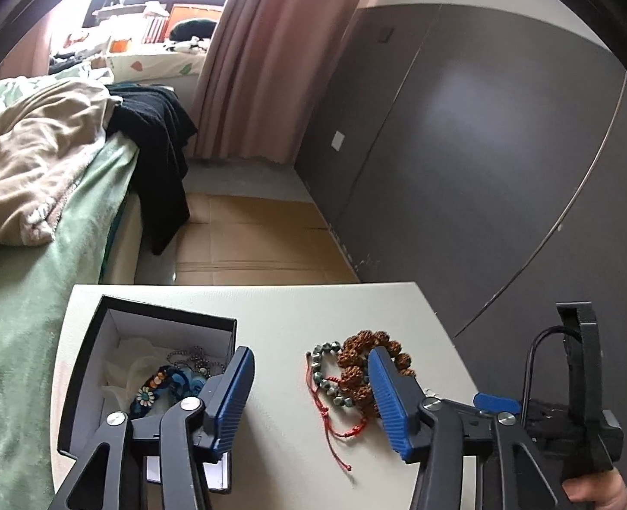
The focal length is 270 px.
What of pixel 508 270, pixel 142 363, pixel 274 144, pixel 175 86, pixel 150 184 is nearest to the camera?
pixel 142 363

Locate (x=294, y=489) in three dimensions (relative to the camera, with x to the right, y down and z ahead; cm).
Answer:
(-1.3, 16.8, 13.6)

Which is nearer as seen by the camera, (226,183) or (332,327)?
(332,327)

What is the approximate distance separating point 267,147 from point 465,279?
129.3cm

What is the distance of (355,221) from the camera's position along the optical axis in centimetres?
109.3

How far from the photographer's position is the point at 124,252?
1.572ft

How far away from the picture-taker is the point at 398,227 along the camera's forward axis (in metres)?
0.873

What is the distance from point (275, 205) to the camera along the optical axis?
1273mm

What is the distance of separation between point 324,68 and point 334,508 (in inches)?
64.37

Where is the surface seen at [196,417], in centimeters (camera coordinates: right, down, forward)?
(-3.6, 4.9, 6.5)

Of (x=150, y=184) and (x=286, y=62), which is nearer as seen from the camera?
(x=150, y=184)

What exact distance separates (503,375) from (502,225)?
36.9 cm

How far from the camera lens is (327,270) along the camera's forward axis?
1033mm

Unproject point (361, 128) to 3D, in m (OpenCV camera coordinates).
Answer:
(0.208, -0.556, 1.060)

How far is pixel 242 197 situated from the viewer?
1.235 metres

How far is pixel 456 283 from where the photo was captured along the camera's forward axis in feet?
2.146

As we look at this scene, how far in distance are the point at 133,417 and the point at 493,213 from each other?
0.756 meters

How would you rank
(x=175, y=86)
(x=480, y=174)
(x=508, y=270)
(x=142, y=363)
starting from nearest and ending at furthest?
(x=142, y=363) < (x=508, y=270) < (x=480, y=174) < (x=175, y=86)

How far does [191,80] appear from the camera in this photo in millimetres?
1084

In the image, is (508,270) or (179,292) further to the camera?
(508,270)

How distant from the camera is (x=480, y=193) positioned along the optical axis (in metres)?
0.590

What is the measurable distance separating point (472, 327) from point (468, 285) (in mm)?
112

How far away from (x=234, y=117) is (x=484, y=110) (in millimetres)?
1194
